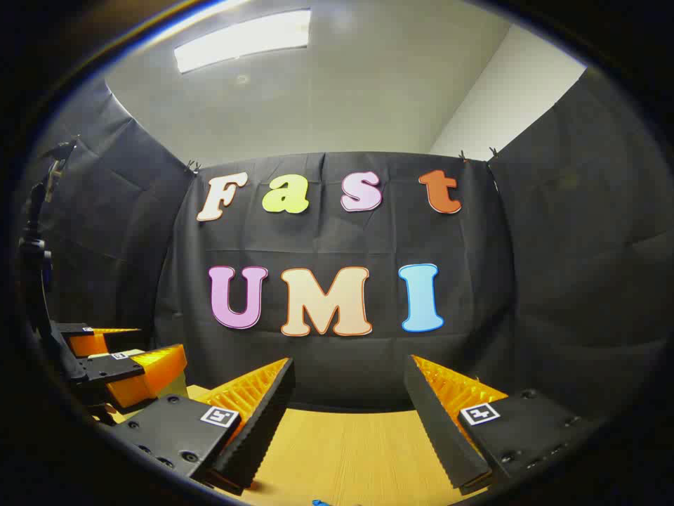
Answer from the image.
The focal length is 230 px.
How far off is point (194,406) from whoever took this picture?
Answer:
0.064 meters
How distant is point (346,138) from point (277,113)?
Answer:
0.906 meters
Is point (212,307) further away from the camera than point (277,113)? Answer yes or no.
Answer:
no
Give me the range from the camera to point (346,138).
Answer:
2.529 meters
